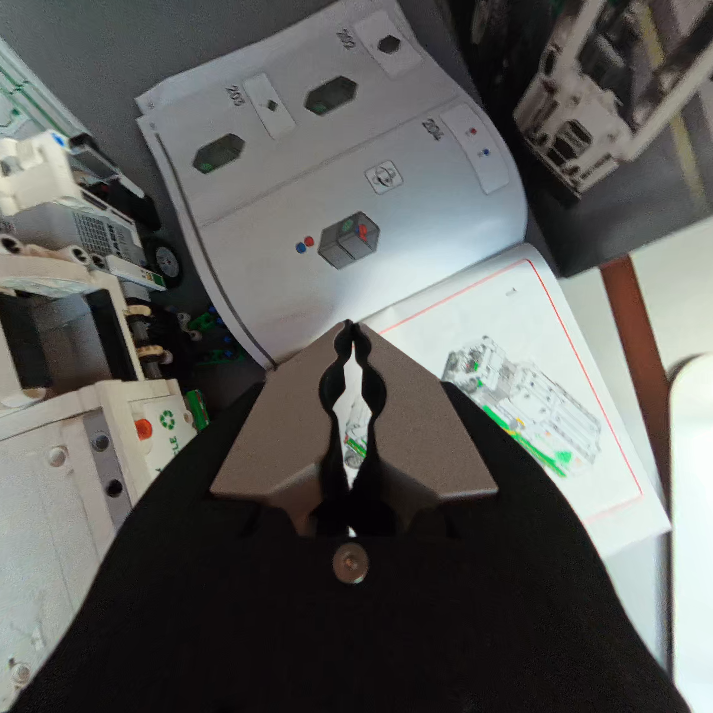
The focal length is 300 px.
pixel (418, 224) depth from viewpoint: 6.7 in
pixel (265, 309) depth from viewpoint: 6.5 in
pixel (264, 582) depth from viewpoint: 1.9 in
pixel (368, 218) depth from viewpoint: 6.5 in
pixel (105, 643) depth from viewpoint: 1.6 in
pixel (129, 9) depth from viewpoint: 7.9 in
camera depth of pixel (9, 192): 4.8 in
